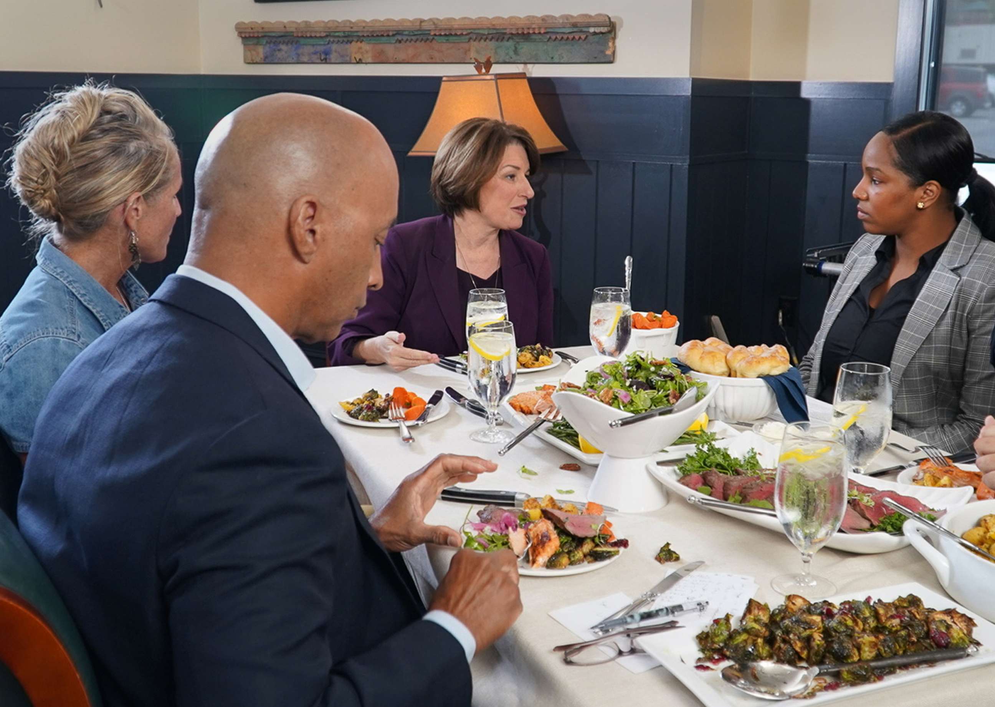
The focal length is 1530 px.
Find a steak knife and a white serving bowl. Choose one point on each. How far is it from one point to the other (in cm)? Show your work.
Steak knife: pixel (496, 498), depth ≈ 190.9 cm
White serving bowl: pixel (623, 441), depth ≈ 188.0 cm
Gap across the image ≈ 17.2 cm
Depth gap = 190.9 - 188.0 = 2.9 cm
Total distance = √(gap across the image² + depth gap²) = √(17.2² + 2.9²) = 17.4 cm
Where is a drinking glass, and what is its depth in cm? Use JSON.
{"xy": [810, 500], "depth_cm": 165.7}
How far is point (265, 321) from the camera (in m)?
1.59
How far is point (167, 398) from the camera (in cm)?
148.1
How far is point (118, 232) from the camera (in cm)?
226.9
